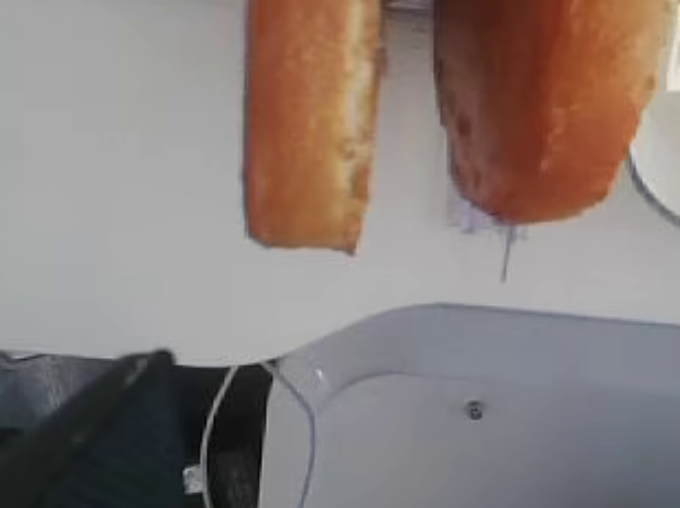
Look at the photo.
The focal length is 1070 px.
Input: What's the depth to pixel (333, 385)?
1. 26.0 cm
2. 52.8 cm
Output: 2
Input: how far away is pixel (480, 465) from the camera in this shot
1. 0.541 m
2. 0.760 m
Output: 1
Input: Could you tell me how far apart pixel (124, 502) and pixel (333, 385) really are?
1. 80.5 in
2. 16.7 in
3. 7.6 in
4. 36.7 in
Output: 2
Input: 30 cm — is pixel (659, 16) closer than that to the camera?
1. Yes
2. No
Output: 1
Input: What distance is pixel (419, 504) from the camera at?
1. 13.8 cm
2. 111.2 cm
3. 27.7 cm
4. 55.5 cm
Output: 4
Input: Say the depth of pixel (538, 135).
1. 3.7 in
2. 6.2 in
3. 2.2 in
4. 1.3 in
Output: 2
